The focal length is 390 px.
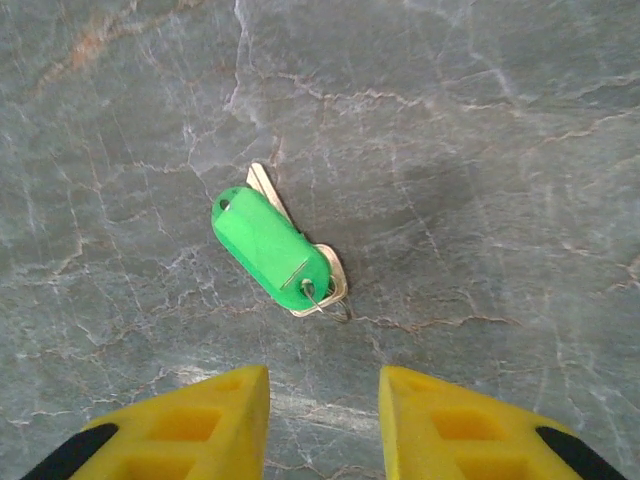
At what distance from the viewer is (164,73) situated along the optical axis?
135 millimetres

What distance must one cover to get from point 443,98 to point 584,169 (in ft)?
0.141

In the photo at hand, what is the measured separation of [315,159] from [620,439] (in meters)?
0.121

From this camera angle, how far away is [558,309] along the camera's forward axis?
0.111 metres

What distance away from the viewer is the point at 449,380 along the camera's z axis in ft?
0.398

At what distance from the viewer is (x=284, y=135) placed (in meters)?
0.126

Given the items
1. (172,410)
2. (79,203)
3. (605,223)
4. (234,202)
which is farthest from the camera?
(79,203)

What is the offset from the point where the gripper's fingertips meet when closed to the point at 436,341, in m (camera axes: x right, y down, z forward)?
(0.035, -0.003, 0.028)

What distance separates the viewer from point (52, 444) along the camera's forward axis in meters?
0.167

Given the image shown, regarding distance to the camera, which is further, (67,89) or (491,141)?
(67,89)

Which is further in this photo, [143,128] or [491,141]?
[143,128]

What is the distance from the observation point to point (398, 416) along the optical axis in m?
0.071

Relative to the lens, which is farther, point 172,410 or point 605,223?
point 605,223

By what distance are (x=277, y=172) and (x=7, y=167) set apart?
117 mm

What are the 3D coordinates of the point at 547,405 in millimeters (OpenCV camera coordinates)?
(66, 50, 115)

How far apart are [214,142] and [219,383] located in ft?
0.272

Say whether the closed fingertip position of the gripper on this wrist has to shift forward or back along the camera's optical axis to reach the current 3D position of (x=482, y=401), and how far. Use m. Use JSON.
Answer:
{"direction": "back", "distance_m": 0.021}

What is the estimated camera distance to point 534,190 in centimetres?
11.0

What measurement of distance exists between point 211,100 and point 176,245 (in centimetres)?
5.2

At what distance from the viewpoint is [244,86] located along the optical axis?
0.419ft

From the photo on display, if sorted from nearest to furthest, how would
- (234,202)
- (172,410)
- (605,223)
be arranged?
(172,410) → (605,223) → (234,202)

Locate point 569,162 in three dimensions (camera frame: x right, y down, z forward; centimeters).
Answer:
(6.7, -2.0, 10.6)

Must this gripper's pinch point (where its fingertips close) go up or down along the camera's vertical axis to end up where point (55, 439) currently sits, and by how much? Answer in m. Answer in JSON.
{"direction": "down", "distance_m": 0.052}

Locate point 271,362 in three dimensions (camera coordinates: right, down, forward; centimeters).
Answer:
(-1.8, 4.4, 13.7)

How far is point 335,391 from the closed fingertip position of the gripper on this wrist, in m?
0.042

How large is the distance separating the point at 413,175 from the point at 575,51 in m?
0.053

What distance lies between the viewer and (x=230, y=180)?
0.133m
